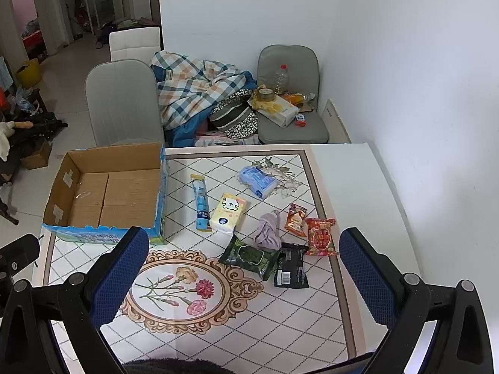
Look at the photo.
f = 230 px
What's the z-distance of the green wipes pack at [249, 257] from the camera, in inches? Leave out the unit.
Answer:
19.4
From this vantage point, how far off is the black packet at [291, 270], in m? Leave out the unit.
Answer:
0.496
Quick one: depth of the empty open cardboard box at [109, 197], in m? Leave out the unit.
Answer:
0.591
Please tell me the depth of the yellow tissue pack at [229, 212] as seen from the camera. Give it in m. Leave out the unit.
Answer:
0.555
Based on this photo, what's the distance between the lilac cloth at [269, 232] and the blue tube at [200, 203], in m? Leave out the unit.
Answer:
0.193
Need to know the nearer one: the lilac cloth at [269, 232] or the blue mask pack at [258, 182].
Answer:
lilac cloth
